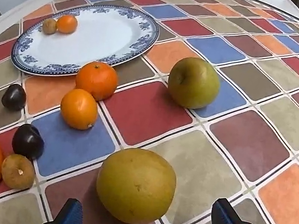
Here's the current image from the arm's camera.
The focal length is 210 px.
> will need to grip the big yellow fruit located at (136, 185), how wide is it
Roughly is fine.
5 cm.
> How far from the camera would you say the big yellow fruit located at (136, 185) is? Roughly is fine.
11 cm.
